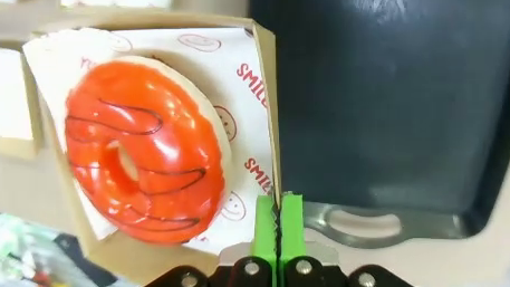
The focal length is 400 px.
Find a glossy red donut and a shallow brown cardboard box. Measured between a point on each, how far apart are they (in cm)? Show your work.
Glossy red donut: at (156, 185), depth ≈ 14.9 cm
Shallow brown cardboard box: at (137, 260), depth ≈ 19.3 cm
Difference in the image plane ≈ 5.5 cm
Depth difference = 19.3 - 14.9 = 4.4 cm
Total distance = √(difference in the image plane² + depth difference²) = √(5.5² + 4.4²) = 7.0 cm
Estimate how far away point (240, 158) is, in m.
0.155
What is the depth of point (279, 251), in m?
0.124
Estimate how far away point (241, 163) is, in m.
0.156
